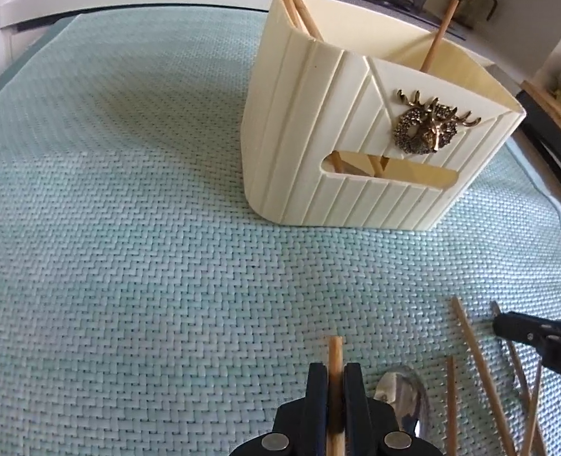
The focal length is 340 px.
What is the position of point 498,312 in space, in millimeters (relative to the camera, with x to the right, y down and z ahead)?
(170, 62, 223)

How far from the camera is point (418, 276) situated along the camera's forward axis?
230 mm

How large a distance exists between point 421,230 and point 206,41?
36.2cm

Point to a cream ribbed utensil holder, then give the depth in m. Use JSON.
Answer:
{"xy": [379, 140], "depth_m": 0.180}

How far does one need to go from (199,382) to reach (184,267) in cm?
6.8

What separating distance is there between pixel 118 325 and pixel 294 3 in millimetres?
228

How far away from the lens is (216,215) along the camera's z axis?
227 mm

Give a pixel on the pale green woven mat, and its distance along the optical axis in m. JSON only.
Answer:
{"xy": [111, 251], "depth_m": 0.194}

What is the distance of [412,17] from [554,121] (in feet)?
1.237

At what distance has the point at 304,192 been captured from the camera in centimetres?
20.8

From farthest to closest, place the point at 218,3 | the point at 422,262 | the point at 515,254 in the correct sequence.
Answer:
1. the point at 218,3
2. the point at 515,254
3. the point at 422,262

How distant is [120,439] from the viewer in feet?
0.423

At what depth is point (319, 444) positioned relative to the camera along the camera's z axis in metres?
0.071

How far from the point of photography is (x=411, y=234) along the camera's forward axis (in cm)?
26.0

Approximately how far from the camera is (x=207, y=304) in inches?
7.30

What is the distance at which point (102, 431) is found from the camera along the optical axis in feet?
0.424

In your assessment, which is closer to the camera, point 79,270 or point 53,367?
point 53,367

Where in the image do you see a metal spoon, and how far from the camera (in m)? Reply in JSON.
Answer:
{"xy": [403, 395], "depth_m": 0.166}

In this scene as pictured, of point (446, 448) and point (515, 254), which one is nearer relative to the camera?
point (446, 448)

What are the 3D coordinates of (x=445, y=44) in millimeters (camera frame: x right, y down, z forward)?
(131, -165, 241)
